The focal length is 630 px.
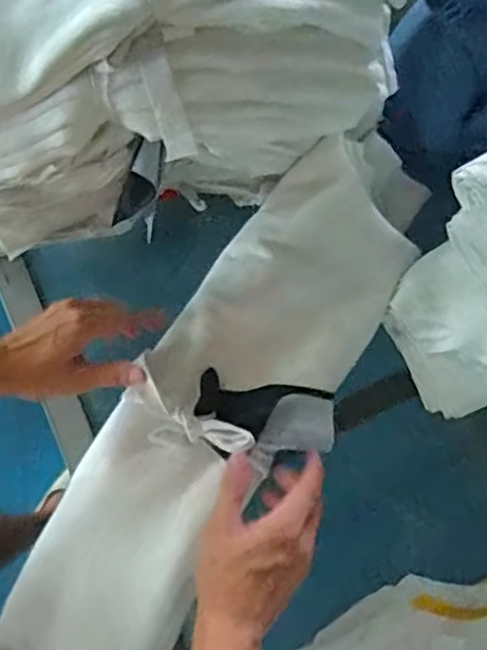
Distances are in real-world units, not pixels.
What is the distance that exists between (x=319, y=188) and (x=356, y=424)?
0.27 metres

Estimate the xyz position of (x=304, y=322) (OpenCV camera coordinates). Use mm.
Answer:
(60, -4, 630)

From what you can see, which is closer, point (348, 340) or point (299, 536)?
point (299, 536)

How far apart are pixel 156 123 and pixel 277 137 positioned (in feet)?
0.35

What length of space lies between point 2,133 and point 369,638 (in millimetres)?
530

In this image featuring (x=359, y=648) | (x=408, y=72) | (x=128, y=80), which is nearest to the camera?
(x=128, y=80)

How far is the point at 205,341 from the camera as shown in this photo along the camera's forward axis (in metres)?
0.62

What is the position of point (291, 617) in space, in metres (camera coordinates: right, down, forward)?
(0.045, 0.279, 0.655)

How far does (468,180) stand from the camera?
1.737 ft

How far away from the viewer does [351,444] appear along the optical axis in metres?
0.71

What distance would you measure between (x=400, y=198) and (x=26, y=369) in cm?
41.6

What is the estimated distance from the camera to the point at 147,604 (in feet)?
1.94

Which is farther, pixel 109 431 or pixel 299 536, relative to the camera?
pixel 109 431

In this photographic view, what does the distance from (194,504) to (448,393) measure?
26.8 cm

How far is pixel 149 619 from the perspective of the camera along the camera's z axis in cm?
59.4

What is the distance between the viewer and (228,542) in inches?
20.08

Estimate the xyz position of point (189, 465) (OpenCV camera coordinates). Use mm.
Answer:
(-49, 125, 596)

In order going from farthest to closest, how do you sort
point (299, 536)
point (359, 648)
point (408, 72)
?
point (408, 72) → point (359, 648) → point (299, 536)

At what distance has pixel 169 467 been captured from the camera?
59.6cm

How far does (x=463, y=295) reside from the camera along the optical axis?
0.61 meters

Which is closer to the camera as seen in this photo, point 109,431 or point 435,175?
point 109,431

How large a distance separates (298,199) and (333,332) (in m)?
0.14

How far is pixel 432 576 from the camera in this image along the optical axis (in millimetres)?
655
